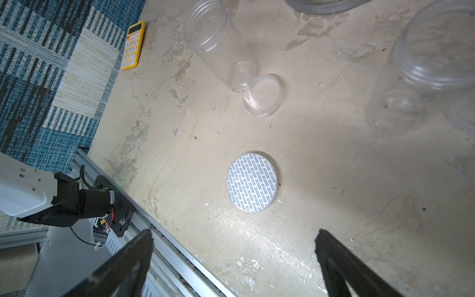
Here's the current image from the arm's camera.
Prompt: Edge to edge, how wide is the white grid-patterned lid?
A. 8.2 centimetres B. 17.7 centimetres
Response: A.

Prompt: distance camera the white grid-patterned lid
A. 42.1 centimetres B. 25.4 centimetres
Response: B.

